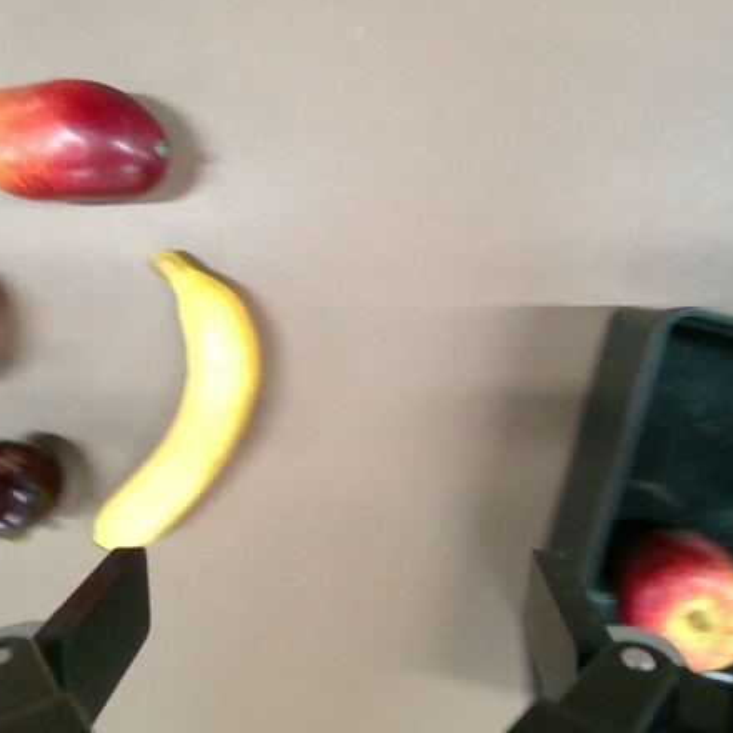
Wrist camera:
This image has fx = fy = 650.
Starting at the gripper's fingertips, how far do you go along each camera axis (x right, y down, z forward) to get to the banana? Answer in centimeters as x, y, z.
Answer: -9.6, -2.3, 20.7
